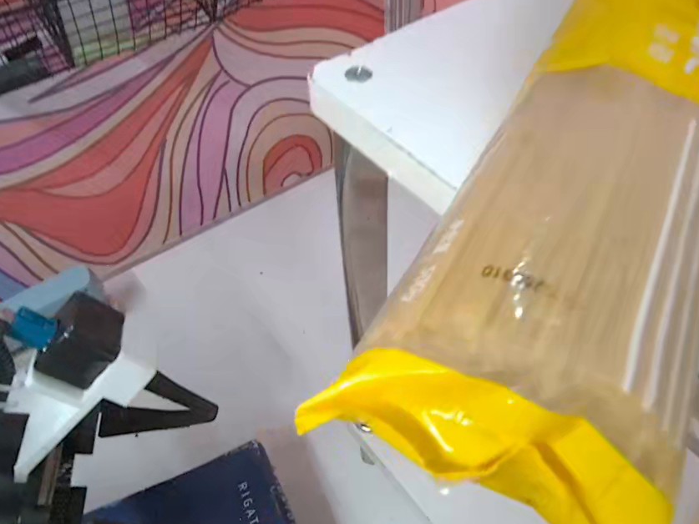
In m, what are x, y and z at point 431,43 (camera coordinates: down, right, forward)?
(-0.097, 0.040, 0.274)

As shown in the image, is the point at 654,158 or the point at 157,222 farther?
the point at 157,222

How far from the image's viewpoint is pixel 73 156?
64.5cm

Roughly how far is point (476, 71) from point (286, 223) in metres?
0.48

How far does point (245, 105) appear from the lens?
2.387 ft

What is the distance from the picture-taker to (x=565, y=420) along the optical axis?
0.12 meters

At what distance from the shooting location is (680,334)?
0.432 ft

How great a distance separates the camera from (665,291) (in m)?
0.14

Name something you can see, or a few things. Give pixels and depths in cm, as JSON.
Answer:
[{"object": "slanted yellow-ended bag", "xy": [572, 226], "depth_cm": 14.9}]

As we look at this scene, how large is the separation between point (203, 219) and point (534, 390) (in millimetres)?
703

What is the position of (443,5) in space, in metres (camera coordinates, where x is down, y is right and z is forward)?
(-0.302, 0.121, 0.729)

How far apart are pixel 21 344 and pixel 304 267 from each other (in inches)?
16.20

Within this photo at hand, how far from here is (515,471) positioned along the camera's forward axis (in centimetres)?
12.0

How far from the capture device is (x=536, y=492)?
0.12 metres

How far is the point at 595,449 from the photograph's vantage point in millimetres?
113

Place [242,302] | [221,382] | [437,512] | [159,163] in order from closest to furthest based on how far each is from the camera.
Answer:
1. [437,512]
2. [221,382]
3. [242,302]
4. [159,163]

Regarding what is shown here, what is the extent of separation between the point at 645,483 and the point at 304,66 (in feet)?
2.30

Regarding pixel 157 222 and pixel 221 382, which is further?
pixel 157 222
